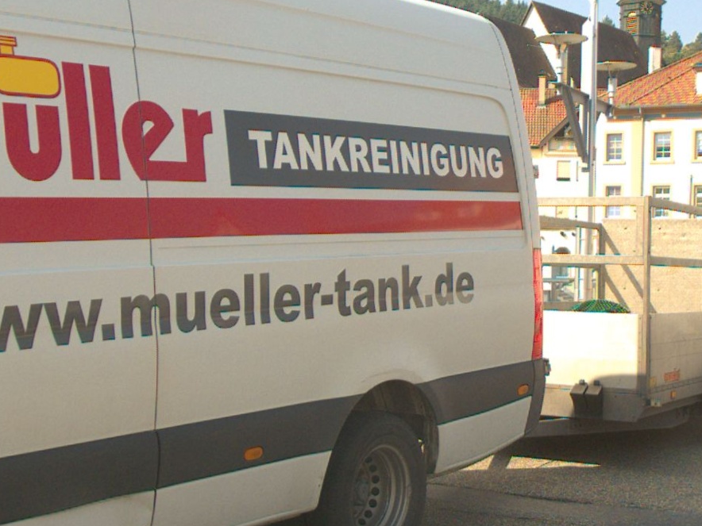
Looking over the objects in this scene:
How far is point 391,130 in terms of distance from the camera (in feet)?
19.2

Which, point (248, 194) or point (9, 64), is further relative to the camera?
point (248, 194)

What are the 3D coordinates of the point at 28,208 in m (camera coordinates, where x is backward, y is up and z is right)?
(-4.24, 0.17, -1.05)

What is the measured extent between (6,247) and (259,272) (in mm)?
1185

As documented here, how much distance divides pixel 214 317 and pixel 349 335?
0.84m

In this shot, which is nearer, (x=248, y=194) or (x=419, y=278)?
(x=248, y=194)

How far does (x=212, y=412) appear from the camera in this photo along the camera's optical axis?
4.89 m

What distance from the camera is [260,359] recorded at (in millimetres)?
5083

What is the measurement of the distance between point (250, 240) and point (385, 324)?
37.4 inches

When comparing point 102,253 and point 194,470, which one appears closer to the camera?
point 102,253

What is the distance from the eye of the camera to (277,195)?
17.1ft

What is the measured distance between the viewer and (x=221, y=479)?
496cm

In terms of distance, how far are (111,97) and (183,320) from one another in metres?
0.82

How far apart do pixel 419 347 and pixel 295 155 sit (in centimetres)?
114

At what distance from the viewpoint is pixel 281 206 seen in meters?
5.20

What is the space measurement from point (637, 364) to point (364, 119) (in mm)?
3565

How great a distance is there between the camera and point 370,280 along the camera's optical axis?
18.5ft

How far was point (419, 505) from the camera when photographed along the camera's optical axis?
19.9 ft

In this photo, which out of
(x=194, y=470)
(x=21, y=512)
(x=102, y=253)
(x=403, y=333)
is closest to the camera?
(x=21, y=512)

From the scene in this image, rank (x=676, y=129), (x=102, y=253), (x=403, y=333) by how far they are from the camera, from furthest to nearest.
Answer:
(x=676, y=129) → (x=403, y=333) → (x=102, y=253)

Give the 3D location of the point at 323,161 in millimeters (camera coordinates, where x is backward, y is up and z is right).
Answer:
(-5415, 410, -116)

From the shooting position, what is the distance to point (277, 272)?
5.19 metres

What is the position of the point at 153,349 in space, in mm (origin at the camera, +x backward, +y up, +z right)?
(-4660, -297, -709)
